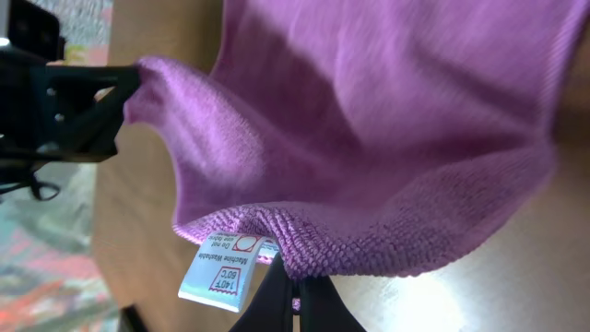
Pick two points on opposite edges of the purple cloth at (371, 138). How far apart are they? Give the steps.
Physical size ~ 23.4 cm
Endpoints: (163, 138), (549, 138)
Apparent size = 549 - 163 = 386 px
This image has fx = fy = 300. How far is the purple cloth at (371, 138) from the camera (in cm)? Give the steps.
Distance from the camera = focal length * physical size / apparent size = 300 * 23.4 / 386 = 18.2 cm
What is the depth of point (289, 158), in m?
0.206
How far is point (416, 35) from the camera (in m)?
0.170
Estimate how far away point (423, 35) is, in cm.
16.7
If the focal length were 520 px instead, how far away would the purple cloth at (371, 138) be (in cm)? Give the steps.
Distance from the camera = focal length * physical size / apparent size = 520 * 23.4 / 386 = 31.5 cm
